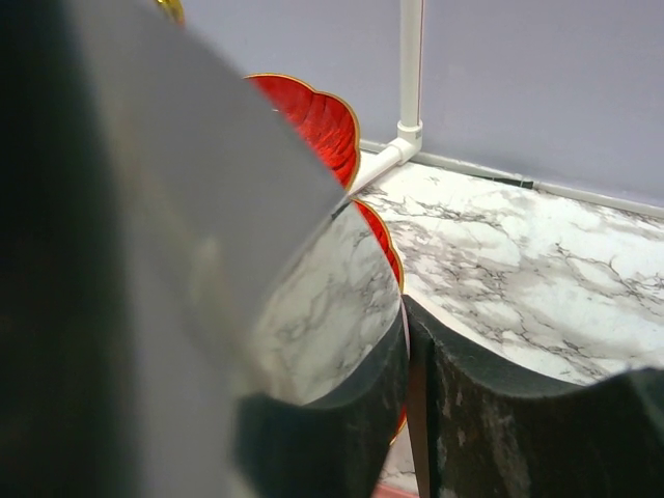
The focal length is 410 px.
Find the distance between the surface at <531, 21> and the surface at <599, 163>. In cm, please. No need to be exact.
About 18cm
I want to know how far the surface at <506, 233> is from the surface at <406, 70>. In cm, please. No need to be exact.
About 22cm
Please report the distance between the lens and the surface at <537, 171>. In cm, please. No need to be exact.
About 51cm
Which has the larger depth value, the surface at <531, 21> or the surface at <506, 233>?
The surface at <506, 233>
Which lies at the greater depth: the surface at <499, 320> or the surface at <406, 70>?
The surface at <406, 70>
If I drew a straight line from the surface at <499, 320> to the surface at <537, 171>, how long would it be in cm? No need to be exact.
About 23cm
